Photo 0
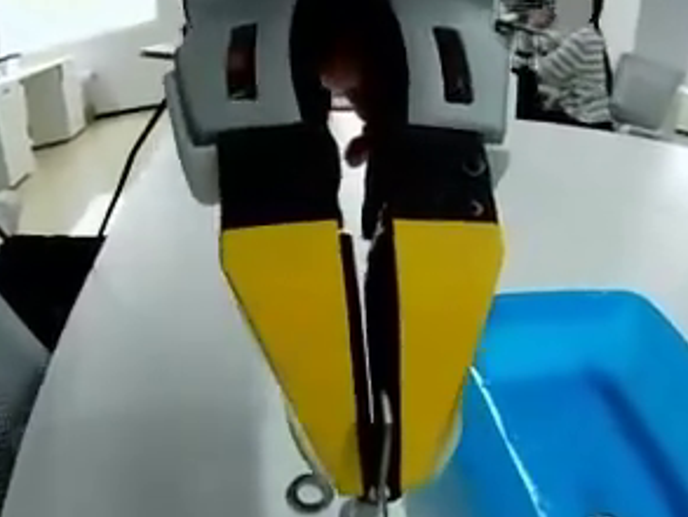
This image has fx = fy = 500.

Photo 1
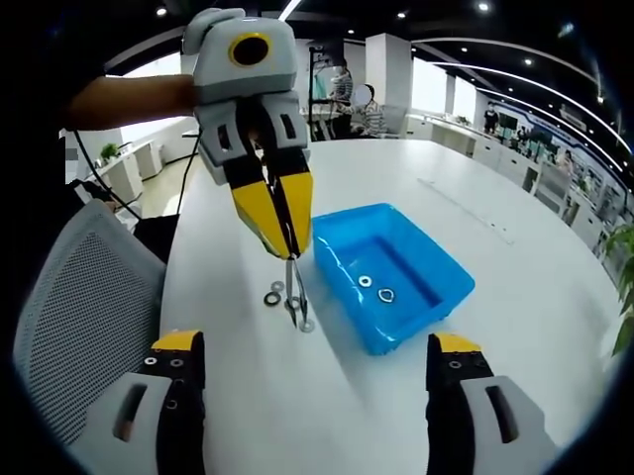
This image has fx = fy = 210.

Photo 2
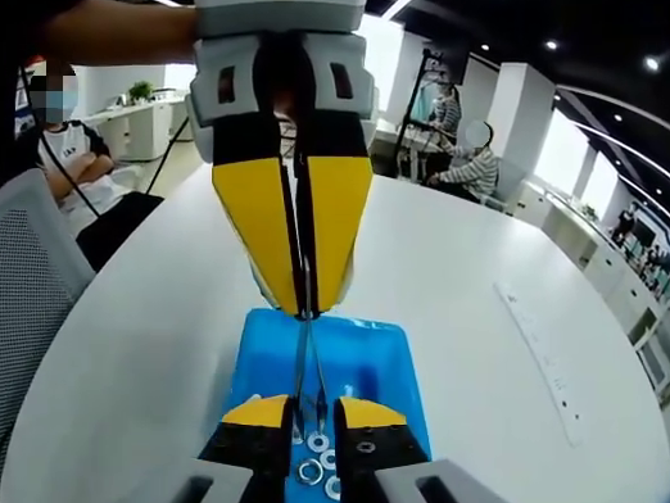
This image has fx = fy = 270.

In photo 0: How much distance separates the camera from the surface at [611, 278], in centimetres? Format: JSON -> {"answer_cm": 35.0}
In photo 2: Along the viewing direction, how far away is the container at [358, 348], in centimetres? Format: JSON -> {"answer_cm": 21.4}
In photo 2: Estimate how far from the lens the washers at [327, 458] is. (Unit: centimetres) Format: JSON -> {"answer_cm": 14.9}
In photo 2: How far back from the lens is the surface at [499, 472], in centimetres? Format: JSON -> {"answer_cm": 14.7}
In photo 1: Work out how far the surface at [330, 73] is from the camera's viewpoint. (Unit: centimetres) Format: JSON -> {"answer_cm": 148.4}
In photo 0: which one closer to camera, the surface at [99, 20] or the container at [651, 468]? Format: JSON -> {"answer": "container at [651, 468]"}
